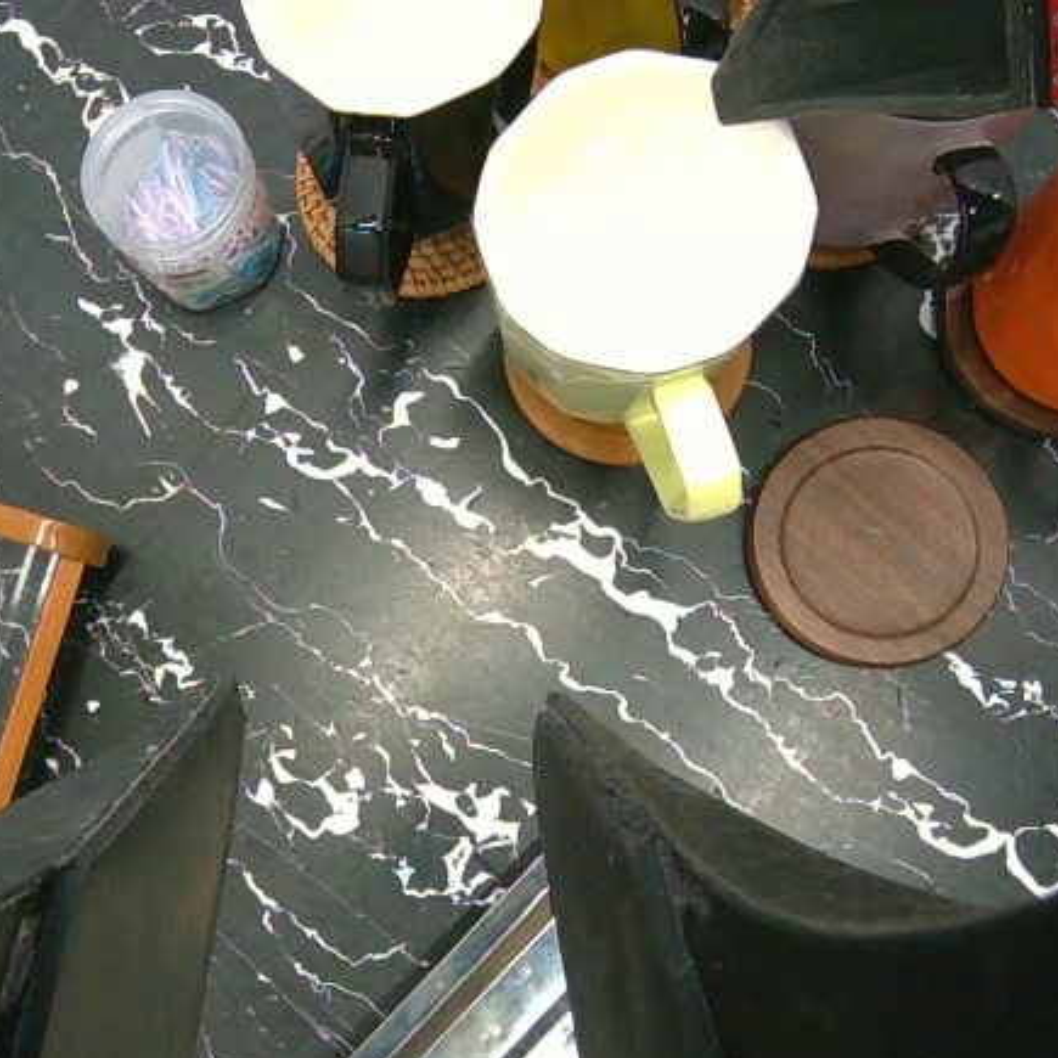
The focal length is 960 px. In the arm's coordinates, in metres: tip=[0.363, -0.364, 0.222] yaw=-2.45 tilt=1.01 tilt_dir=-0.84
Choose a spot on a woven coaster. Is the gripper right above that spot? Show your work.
Woven coaster: pixel (446, 261)
Where the gripper would land: (425, 717)
Gap right in the image ~ 0.009 m
Gap up in the image ~ 0.171 m
Image right, in the arm's axes = (cos(yaw), sin(yaw)) = (cos(-2.45), sin(-2.45)) = (-0.770, -0.638)
Image up, in the arm's axes = (-sin(yaw), cos(yaw)) = (0.638, -0.770)
Move = gap right * image right + gap up * image up = 0.009 * (-0.770, -0.638) + 0.171 * (0.638, -0.770) = (0.102, -0.137) m
New position = tip + move = (0.363, -0.364) + (0.102, -0.137) = (0.465, -0.501) m
Distance to move = sqrt(0.102**2 + (-0.137)**2) = 0.171 m
Lined up (within 0.02 m)? 0.171 >= 0.02, so no
